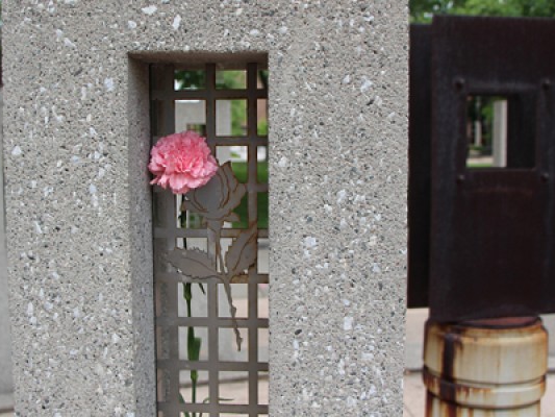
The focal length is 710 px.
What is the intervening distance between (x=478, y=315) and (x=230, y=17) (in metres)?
1.25

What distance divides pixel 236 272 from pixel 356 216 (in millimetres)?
526

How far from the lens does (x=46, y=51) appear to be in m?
2.25

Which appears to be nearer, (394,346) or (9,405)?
(394,346)

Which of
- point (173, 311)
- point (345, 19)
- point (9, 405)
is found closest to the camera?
point (345, 19)

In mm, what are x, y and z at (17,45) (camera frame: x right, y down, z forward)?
(-828, -518, 2264)

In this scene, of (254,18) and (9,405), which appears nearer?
(254,18)

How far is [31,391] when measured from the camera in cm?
235

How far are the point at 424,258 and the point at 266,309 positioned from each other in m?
4.94

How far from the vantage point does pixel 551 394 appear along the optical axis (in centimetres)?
502

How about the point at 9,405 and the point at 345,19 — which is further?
the point at 9,405

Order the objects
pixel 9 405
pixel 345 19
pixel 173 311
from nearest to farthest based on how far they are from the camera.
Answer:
pixel 345 19 → pixel 173 311 → pixel 9 405

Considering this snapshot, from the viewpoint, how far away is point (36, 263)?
230cm

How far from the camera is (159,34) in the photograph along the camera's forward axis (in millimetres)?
2227

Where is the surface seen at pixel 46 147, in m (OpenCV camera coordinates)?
(-0.74, -0.19, 2.27)

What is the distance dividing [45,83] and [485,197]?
1.45 m

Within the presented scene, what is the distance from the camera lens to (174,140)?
240 centimetres

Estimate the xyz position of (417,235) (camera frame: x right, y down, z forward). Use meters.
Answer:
(0.48, 0.09, 2.45)

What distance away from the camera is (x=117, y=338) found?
2309 millimetres

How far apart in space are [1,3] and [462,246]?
1657 millimetres

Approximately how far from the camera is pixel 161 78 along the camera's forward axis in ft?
8.51

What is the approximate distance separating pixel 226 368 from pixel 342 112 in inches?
41.5

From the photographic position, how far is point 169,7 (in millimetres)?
2221
